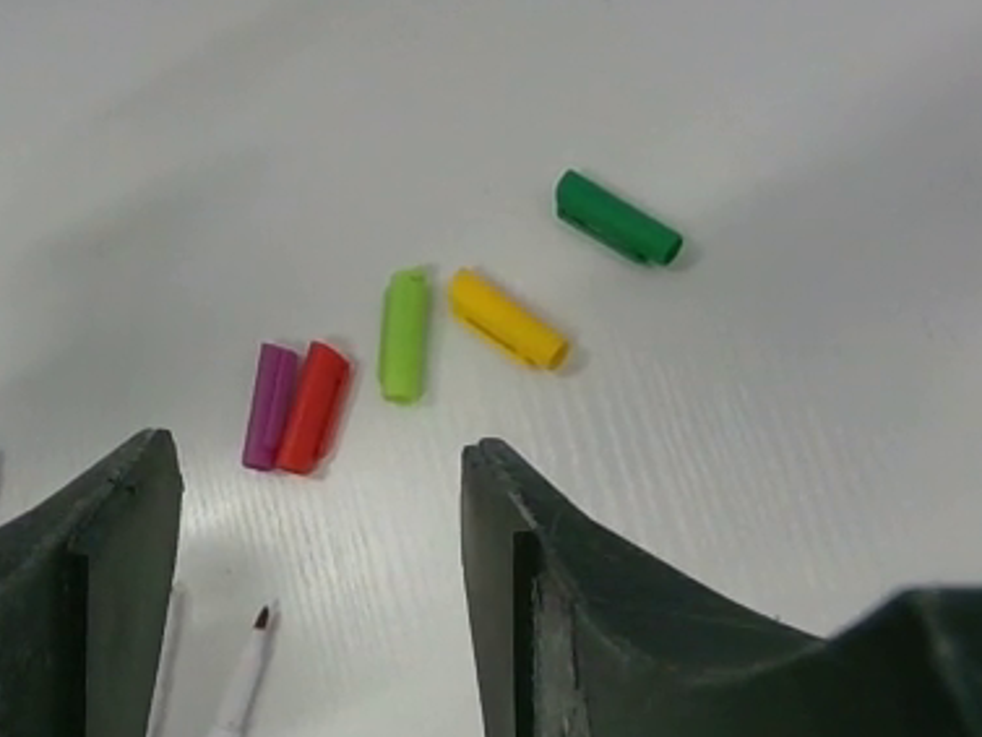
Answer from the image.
Prompt: Which way in the image, up or down, should the robot move the green cap seen at <603, 214> to put it at the magenta cap seen at <277, 363>?
Response: Down

Prompt: jaws left of the magenta cap seen at <277, 363>? Reply YES or NO.
Response: NO

Prompt: left or right: which way does the magenta cap seen at <277, 363> go to reach the green cap seen at <603, 214>?
Response: Right

Prompt: From the camera's view, is the yellow cap seen at <480, 303> positioned to the right of the gripper? Reply YES or NO.
Response: YES

Prompt: Would a 50 mm advance along the gripper axis leave the fingertips short of the level of the magenta cap seen at <277, 363>? Reply YES or NO.
Response: YES

